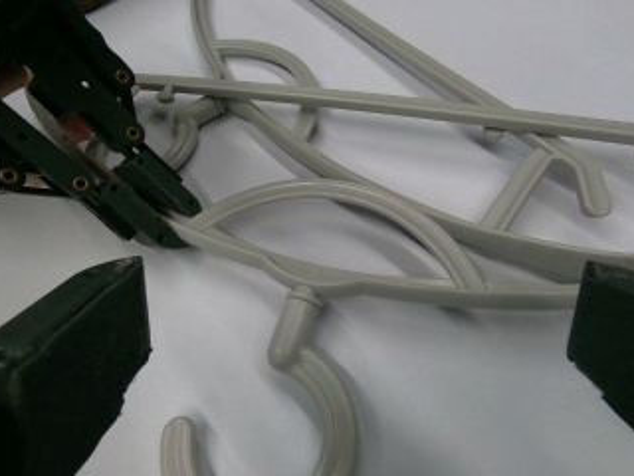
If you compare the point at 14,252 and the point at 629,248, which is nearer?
the point at 629,248

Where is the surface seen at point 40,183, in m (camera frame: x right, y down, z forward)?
(-0.108, -0.021, 0.167)

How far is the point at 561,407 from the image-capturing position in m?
0.143

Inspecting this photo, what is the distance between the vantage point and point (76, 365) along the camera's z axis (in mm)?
65

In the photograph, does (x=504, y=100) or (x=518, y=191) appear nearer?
(x=518, y=191)

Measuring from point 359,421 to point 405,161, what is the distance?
0.405ft

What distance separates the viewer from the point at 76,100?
0.170 metres

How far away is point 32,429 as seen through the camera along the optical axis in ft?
0.183

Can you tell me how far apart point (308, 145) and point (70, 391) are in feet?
0.550

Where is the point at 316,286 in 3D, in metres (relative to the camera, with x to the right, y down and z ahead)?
(0.000, 0.019, 0.167)

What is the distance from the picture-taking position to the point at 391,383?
154 mm

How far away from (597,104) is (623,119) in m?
0.015

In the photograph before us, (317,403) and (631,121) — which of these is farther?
(631,121)

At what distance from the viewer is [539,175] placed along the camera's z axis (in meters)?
0.179

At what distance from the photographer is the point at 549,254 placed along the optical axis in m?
0.156

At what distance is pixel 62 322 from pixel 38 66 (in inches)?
5.62

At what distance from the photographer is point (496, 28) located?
270 millimetres

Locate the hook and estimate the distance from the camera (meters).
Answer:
[316,377], 0.155 meters
